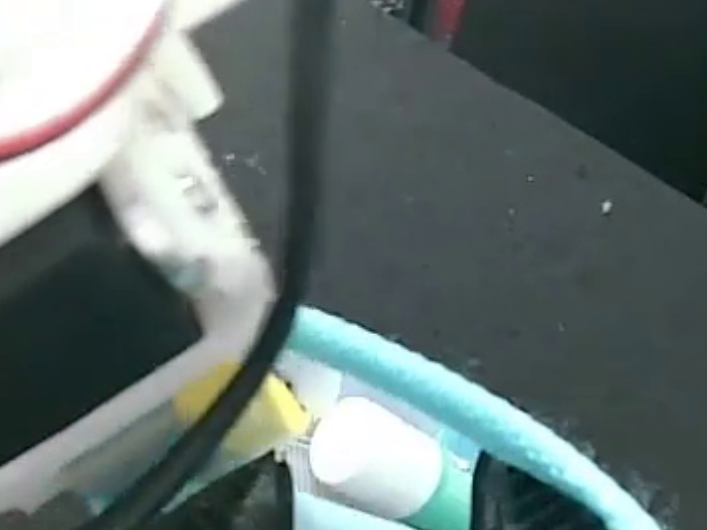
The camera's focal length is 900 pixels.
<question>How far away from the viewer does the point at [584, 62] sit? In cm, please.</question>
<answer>~65.3cm.</answer>
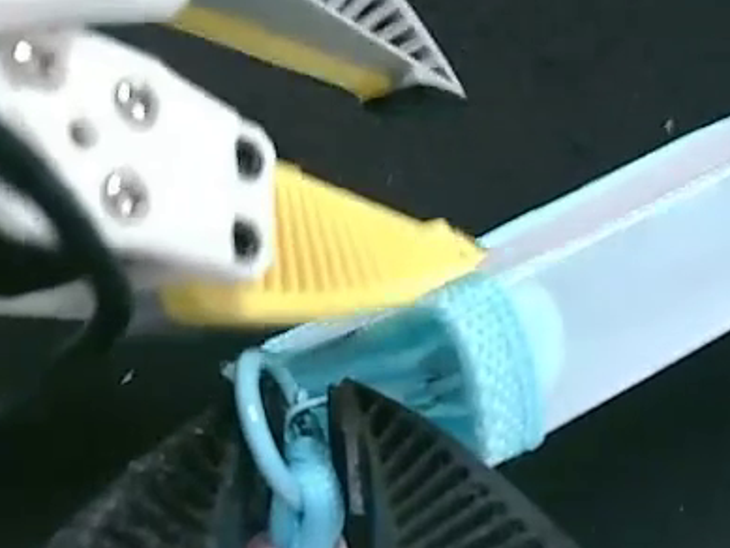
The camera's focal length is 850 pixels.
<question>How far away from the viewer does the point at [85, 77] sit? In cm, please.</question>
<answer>~9.3cm.</answer>
